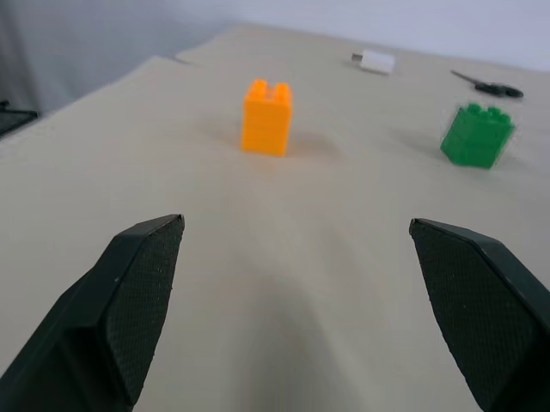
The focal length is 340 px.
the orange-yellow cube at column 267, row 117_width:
30 millimetres
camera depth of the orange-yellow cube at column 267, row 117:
221 millimetres
